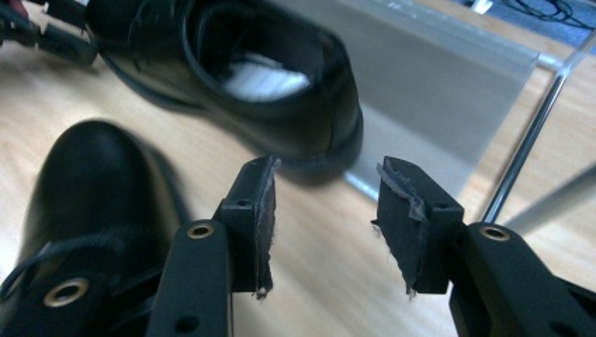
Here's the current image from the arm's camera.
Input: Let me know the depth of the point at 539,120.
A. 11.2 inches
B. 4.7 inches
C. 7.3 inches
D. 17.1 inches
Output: A
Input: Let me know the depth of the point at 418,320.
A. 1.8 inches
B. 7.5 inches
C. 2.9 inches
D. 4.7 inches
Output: B
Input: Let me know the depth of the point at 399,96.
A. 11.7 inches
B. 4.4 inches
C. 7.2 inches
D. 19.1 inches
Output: A
